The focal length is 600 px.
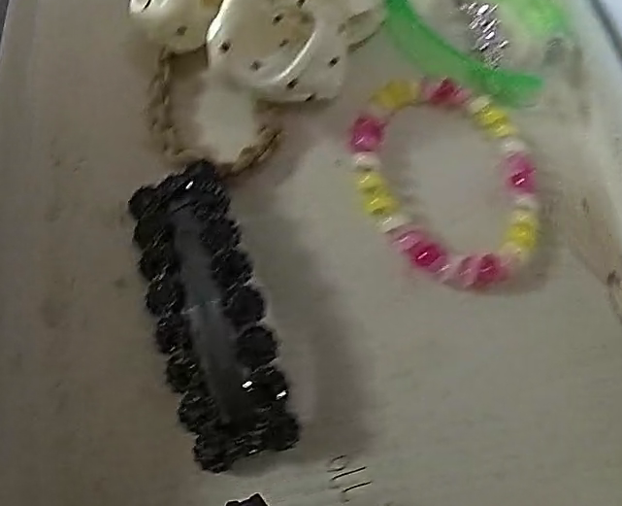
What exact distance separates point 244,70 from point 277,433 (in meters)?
0.097

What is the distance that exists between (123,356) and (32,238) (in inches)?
1.79

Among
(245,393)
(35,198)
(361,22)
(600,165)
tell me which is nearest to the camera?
(245,393)

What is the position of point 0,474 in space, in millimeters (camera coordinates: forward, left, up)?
(116, 71, -48)

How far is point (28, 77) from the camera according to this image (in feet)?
0.584

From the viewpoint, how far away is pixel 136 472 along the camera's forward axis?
13.9 centimetres

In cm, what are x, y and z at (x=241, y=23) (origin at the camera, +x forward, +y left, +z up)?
(15.2, 1.7, 6.2)

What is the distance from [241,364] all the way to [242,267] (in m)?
0.024

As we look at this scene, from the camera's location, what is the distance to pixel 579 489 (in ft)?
0.525

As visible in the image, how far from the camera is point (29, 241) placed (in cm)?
15.8

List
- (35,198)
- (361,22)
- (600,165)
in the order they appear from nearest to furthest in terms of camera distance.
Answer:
(35,198) < (361,22) < (600,165)

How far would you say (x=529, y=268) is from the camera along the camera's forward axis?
184 mm

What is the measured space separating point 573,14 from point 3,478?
25.6 centimetres

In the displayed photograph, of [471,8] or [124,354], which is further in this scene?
[471,8]

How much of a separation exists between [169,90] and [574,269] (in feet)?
0.470

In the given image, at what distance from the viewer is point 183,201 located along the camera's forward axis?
0.161 meters

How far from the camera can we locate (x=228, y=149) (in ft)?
0.577

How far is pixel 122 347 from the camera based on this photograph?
151mm

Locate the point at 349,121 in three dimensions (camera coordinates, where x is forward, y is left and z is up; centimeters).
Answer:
(19.0, -1.3, 4.2)

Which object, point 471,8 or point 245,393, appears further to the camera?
point 471,8

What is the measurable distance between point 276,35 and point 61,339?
0.338ft

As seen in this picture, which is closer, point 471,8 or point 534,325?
point 534,325

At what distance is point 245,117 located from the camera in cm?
18.0
